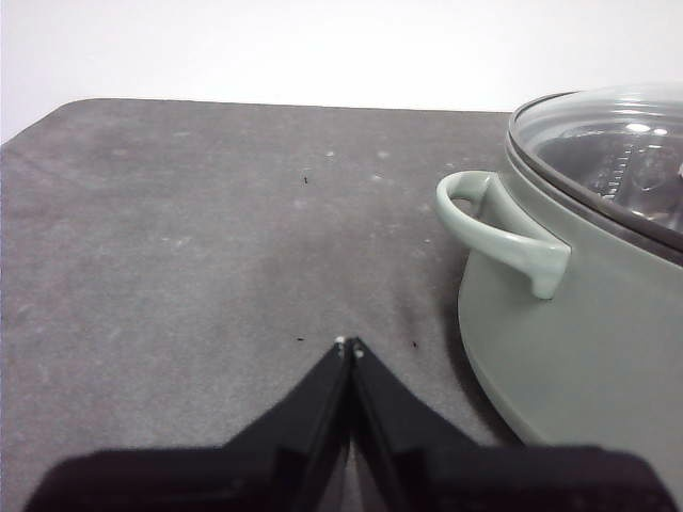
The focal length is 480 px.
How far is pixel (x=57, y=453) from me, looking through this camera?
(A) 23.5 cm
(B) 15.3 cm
A
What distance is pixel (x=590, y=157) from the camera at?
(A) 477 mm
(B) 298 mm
B
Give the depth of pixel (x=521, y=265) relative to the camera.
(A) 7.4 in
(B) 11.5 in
A
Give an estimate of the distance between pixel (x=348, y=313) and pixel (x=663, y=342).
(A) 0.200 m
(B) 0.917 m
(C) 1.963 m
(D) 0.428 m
A
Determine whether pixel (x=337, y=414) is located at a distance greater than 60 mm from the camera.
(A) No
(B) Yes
B
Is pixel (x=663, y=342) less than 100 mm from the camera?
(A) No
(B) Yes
A
